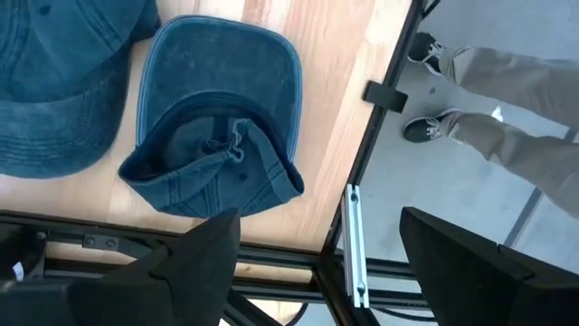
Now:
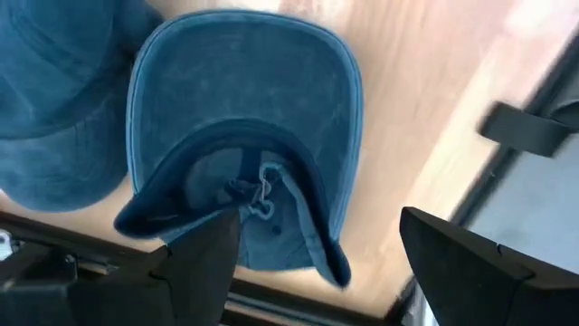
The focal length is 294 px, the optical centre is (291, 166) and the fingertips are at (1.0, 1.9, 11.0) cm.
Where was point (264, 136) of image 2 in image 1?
[231, 105]
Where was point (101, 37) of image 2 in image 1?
[132, 21]
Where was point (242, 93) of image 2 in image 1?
[218, 73]
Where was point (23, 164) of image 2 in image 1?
[28, 127]
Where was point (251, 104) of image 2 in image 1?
[224, 81]
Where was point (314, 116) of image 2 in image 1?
[268, 87]
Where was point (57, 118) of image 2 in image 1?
[82, 81]
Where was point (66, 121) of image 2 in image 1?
[80, 88]
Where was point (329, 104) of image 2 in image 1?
[279, 77]
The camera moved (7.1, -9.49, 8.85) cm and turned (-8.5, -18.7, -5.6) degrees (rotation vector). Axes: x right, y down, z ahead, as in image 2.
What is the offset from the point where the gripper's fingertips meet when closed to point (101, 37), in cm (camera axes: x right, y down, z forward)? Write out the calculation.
Match in image 1: (132, 21)
Lens distortion: small
Corrected for the turn = (132, 21) rotated by (8.5, 18.7, 5.6) degrees = (248, -29)
Disparity in x = 248 − 101 = 147 px
Pixels from centre = 248 − 291 = -43 px
Depth = (focal length × move right − pixels from centre × move ahead) ÷ disparity = (294 × 7.1 − (-43) × 8.85) ÷ 147 = (2087.4 − (-380.55)) ÷ 147 = 2467.95 ÷ 147 = 16.8 cm
Right of the camera = (x − centre x) × depth ÷ focal length = (101 − 291) × 16.8 ÷ 294 = -10.9 cm
Down from the camera = (y − centre y) × depth ÷ focal length = (37 − 166) × 16.8 ÷ 294 = -7.4 cm
From the fingertips = (right, down, depth) − fingertips = (-10.9, -7.4, 16.8) − (1.0, 1.9, 11.0) = (-11.9, -9.3, 5.8) cm
Between the fingers? no
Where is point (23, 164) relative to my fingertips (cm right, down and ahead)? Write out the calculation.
Match in image 1: (28, 127)
Lens distortion: small
Corrected for the turn = (28, 127) rotated by (8.5, 18.7, 5.6) degrees = (166, 76)
Disparity in x = 166 − 23 = 143 px
Pixels from centre = 166 − 291 = -125 px
Depth = (focal length × move right − pixels from centre × move ahead) ÷ disparity = (294 × 7.1 − (-125) × 8.85) ÷ 143 = (2087.4 − (-1106.25)) ÷ 143 = 3193.65 ÷ 143 = 22.3 cm
Right of the camera ≈ -20.7 cm
Down from the camera ≈ -0.1 cm
From the fingertips = (right, down, depth) − fingertips = (-20.7, -0.1, 22.3) − (1.0, 1.9, 11.0) = (-21.7, -2.0, 11.3) cm
Between the fingers? no
